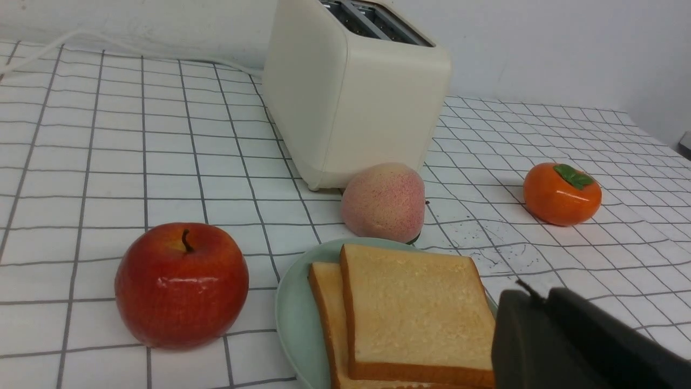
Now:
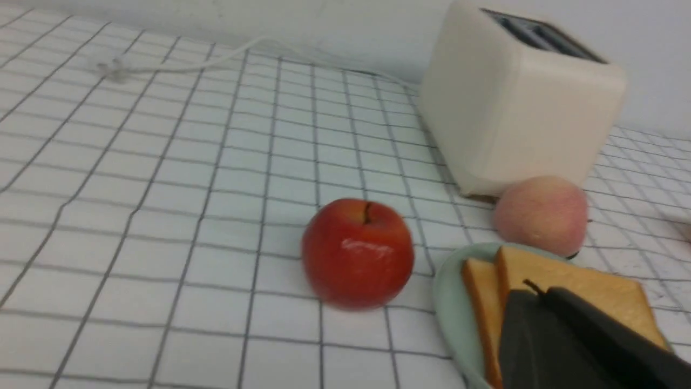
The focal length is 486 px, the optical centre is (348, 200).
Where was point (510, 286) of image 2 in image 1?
[352, 287]
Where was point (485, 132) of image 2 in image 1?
[321, 127]
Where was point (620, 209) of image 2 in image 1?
[461, 181]
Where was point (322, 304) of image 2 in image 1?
[149, 350]
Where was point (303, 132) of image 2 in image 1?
[130, 140]
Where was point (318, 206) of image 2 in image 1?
[146, 229]
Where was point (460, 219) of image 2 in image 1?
[308, 217]
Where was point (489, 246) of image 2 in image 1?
[336, 244]
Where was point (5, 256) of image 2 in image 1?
out of view
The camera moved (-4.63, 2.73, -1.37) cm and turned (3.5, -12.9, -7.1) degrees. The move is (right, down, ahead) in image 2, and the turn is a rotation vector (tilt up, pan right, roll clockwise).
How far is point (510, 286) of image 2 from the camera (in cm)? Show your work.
Same point in image 1: (352, 287)
Lens distortion: small
Corrected for the turn = (352, 287) rotated by (-3.5, 12.9, 7.1) degrees = (451, 327)
Disparity in x = 451 - 510 = -59 px
Pixels from centre = 451 - 348 = 103 px
Depth = (focal length * move right - pixels from centre * move ahead) / disparity = (486 * (-4.63) - 103 * (-1.37)) / (-59) = (-2250.18 - (-141.11)) / (-59) = -2109.07 / (-59) = 35.7 cm
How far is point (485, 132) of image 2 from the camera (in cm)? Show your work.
Same point in image 1: (321, 127)
Lens distortion: small
Corrected for the turn = (321, 127) rotated by (-3.5, 12.9, 7.1) degrees = (438, 160)
Disparity in x = 438 - 485 = -47 px
Pixels from centre = 438 - 348 = 90 px
Depth = (focal length * move right - pixels from centre * move ahead) / disparity = (486 * (-4.63) - 90 * (-1.37)) / (-47) = (-2250.18 - (-123.3)) / (-47) = -2126.88 / (-47) = 45.3 cm
